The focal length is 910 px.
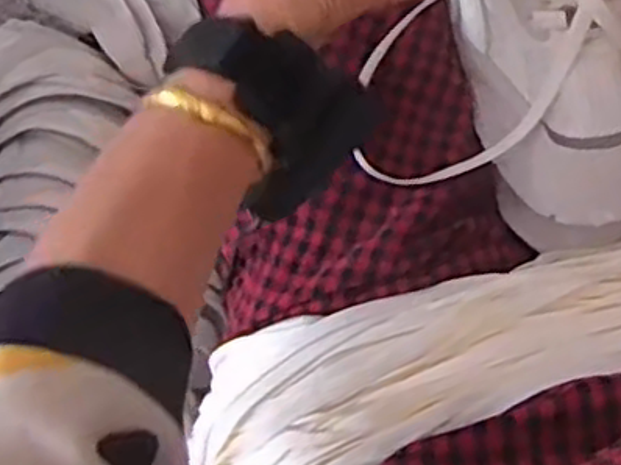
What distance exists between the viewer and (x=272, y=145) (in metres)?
0.341

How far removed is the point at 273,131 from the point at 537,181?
0.456ft

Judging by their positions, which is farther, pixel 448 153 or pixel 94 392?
pixel 448 153

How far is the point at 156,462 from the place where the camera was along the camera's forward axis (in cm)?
30.7

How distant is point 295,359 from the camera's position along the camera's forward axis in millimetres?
407

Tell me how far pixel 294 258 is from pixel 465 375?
3.84 inches

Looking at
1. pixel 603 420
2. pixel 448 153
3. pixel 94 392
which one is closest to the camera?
pixel 94 392

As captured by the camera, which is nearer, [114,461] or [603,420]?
[114,461]

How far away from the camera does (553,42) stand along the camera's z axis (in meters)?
0.398

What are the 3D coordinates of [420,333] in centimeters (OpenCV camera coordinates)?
(4.8, 4.3, 39.4)

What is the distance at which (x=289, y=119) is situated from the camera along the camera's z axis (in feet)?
1.120

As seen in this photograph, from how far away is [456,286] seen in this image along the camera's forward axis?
0.405 metres

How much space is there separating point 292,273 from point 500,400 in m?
0.112

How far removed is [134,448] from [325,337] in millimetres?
126

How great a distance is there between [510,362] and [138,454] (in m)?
0.153

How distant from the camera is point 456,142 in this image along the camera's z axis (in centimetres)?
43.0

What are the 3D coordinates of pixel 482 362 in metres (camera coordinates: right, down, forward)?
(0.071, 0.053, 0.375)

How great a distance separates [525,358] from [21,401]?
19.3 centimetres

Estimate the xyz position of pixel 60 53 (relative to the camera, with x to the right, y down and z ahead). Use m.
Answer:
(-0.210, -0.153, 0.787)

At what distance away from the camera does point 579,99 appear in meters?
0.395

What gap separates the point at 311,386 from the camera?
40.1 centimetres

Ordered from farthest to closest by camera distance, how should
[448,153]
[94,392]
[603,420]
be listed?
1. [448,153]
2. [603,420]
3. [94,392]
